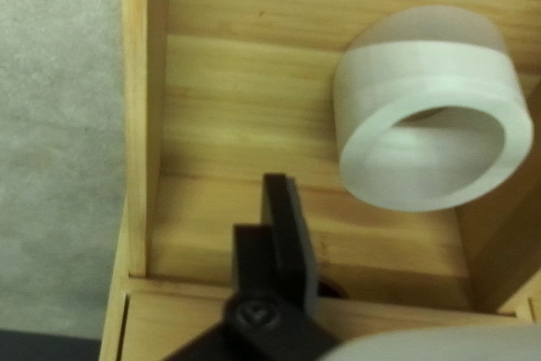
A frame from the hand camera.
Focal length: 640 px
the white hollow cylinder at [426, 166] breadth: 6.0cm.
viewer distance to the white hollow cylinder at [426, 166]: 24.1cm.
